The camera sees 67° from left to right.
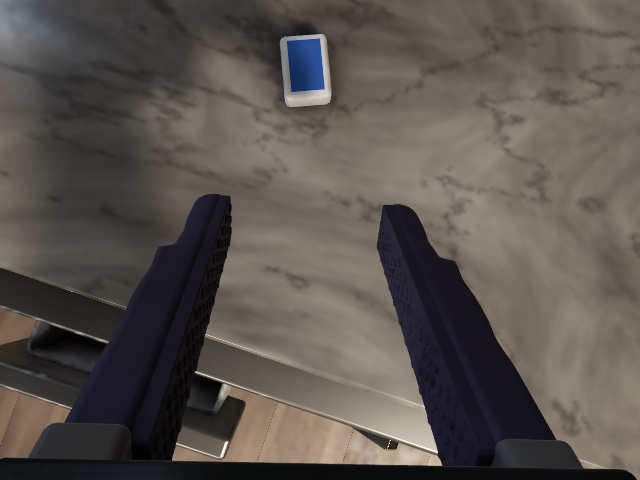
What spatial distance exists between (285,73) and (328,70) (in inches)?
0.92

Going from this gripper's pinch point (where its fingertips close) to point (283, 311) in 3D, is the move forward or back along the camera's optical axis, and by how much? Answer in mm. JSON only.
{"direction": "forward", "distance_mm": 104}

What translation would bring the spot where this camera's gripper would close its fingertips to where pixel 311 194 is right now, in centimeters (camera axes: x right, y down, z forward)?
(0.0, -2.0, 10.8)

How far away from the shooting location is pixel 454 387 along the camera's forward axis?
0.090 metres

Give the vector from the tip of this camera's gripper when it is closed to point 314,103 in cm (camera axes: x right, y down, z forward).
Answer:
(0.2, -7.0, 10.5)

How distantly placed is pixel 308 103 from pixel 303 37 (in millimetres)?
35

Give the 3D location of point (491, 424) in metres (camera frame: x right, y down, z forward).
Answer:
(0.029, 0.031, 0.082)

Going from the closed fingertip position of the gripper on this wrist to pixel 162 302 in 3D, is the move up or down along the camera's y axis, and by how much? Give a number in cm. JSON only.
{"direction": "down", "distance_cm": 2.0}

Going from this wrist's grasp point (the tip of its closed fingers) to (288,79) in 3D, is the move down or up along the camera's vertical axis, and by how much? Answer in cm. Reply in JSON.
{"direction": "up", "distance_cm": 8.1}

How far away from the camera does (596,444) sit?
10.79 inches

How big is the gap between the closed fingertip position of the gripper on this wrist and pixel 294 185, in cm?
11.2

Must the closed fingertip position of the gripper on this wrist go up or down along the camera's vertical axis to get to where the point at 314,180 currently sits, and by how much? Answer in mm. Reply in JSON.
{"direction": "up", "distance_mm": 28}

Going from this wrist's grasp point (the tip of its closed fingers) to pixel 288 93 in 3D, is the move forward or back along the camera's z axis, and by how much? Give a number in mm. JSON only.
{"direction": "forward", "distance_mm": 95}

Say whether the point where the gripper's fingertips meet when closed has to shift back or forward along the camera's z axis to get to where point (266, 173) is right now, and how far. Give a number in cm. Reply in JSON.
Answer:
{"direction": "forward", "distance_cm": 10.8}

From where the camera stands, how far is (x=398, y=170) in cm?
27.9

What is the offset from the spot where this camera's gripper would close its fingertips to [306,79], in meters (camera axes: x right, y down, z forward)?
(-0.002, -0.080, 0.095)

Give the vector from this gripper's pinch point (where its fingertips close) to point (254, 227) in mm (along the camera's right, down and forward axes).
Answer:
(-32, -1, 106)

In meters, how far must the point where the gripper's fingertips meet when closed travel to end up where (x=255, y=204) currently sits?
0.113

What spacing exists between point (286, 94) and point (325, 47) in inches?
1.33

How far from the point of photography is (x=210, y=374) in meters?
0.319
